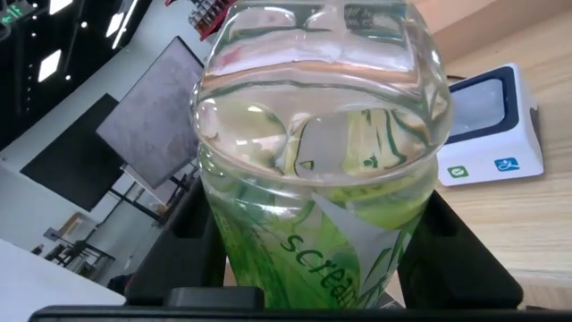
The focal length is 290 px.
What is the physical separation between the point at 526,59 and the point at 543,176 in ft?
0.674

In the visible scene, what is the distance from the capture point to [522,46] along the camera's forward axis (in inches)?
16.79

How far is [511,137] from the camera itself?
11.19 inches

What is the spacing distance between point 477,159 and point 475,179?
1.17 inches

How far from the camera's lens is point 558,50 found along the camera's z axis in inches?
14.94

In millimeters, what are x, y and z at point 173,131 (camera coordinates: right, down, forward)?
(-355, -97, 944)

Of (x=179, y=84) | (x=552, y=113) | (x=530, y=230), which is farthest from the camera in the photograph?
(x=179, y=84)

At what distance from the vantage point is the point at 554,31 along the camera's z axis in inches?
15.84

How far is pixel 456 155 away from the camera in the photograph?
325 millimetres

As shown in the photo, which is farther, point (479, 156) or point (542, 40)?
point (542, 40)

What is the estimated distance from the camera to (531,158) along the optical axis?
287 millimetres

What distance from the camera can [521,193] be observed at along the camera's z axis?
0.992 ft

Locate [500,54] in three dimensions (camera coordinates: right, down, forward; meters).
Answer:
(0.334, -0.167, 0.449)

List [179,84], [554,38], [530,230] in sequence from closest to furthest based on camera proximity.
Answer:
1. [530,230]
2. [554,38]
3. [179,84]

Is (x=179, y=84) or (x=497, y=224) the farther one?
(x=179, y=84)

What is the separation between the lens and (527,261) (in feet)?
0.875

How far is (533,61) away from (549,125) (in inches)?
5.05

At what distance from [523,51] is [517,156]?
229mm

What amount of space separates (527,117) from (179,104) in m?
0.831

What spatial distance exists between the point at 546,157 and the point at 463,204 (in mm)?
93

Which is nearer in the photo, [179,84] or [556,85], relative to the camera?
[556,85]

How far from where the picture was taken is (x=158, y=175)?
1049mm

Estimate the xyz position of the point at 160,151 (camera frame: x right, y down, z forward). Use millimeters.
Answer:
(-421, -36, 999)
